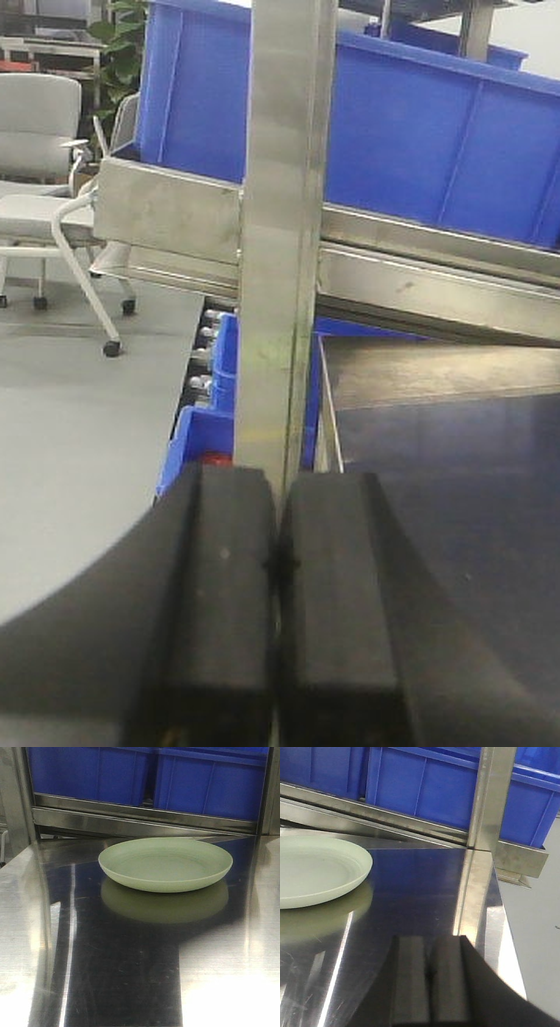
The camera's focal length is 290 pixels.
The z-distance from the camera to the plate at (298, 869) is 46.2 centimeters.
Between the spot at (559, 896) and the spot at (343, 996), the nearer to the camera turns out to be the spot at (343, 996).
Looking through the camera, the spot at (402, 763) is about 64.0 centimeters away.
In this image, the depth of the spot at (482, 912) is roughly 40.6 centimeters.
